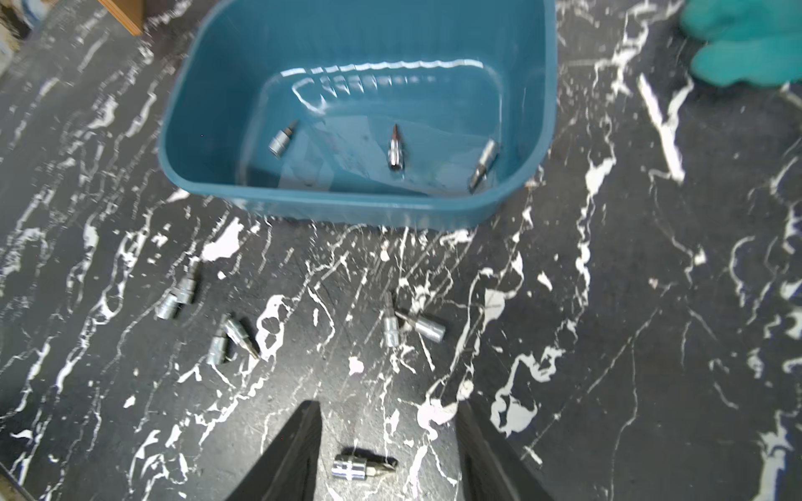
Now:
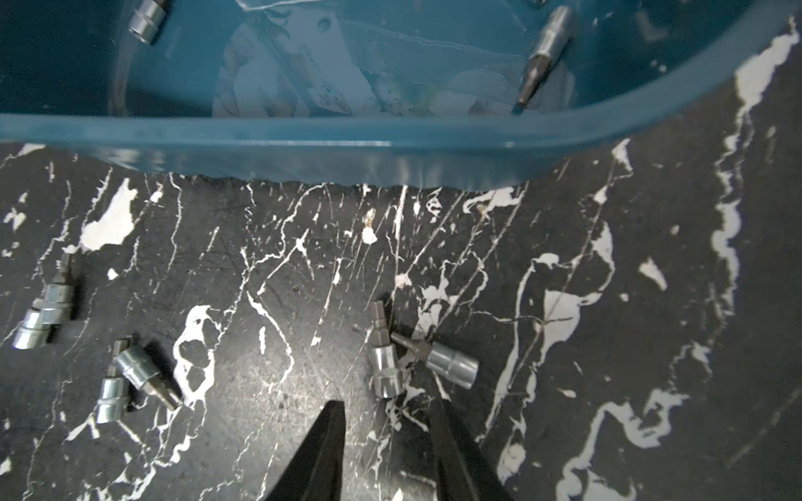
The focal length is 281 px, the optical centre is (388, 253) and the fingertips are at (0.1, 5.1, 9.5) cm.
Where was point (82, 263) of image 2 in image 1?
[202, 268]
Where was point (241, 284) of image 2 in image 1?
[304, 283]
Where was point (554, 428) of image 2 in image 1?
[489, 370]
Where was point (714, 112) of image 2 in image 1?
[575, 196]
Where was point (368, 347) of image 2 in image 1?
[381, 319]
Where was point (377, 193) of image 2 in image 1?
[390, 231]
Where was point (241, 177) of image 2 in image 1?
[311, 219]
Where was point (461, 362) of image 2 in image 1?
[435, 326]
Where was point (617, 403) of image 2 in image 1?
[526, 355]
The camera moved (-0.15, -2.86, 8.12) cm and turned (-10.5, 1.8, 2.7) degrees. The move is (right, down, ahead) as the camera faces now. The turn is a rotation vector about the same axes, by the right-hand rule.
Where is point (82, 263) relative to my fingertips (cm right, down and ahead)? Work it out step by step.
Same point in image 1: (202, 268)
Lens distortion: small
Without the rotation = (202, 268) rotated by (10.5, -1.8, -2.7) degrees = (188, 225)
Shift in x = 188 - 82 = 106 px
Pixels from centre = 188 - 388 = -200 px
Depth = (focal length * move right - pixels from centre * move ahead) / shift = (281 * (-0.15) - (-200) * 8.12) / 106 = (-42.15 - (-1624)) / 106 = 1581.85 / 106 = 14.9 cm
Right of the camera = (x - centre x) * depth / focal length = (82 - 388) * 14.9 / 281 = -16.2 cm
Down from the camera = (y - centre y) * depth / focal length = (263 - 253) * 14.9 / 281 = 0.5 cm
From the fingertips = (right, down, depth) - fingertips = (-16.2, 0.5, 14.9) - (0.1, 5.1, 9.5) = (-16.3, -4.6, 5.4) cm
Between the fingers? no
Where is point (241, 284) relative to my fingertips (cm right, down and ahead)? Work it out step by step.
Same point in image 1: (304, 283)
Lens distortion: small
Without the rotation = (304, 283) rotated by (10.5, -1.8, -2.7) degrees = (295, 236)
Shift in x = 295 - 241 = 54 px
Pixels from centre = 295 - 388 = -93 px
Depth = (focal length * move right - pixels from centre * move ahead) / shift = (281 * (-0.15) - (-93) * 8.12) / 54 = (-42.15 - (-755.16)) / 54 = 713.01 / 54 = 13.2 cm
Right of the camera = (x - centre x) * depth / focal length = (241 - 388) * 13.2 / 281 = -6.9 cm
Down from the camera = (y - centre y) * depth / focal length = (284 - 253) * 13.2 / 281 = 1.5 cm
From the fingertips = (right, down, depth) - fingertips = (-6.9, 1.5, 13.2) - (0.1, 5.1, 9.5) = (-7.0, -3.6, 3.7) cm
Between the fingers? no
